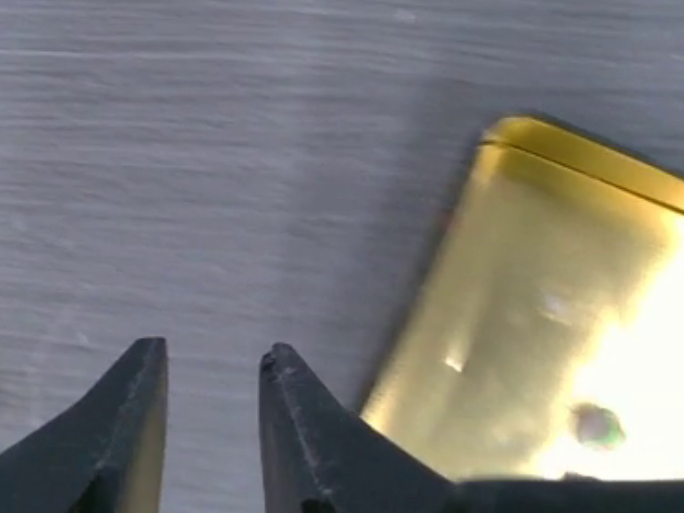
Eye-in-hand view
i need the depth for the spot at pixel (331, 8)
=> The camera is 28.4 cm from the spot at pixel (331, 8).
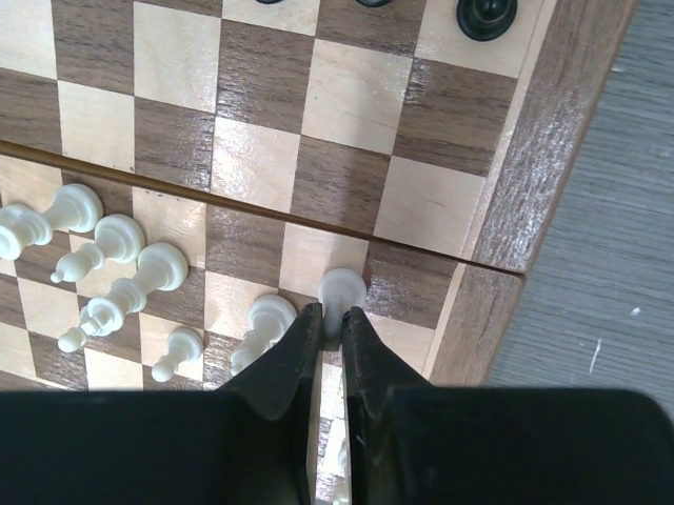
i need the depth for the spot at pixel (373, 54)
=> The camera is 13.6 cm from the spot at pixel (373, 54).
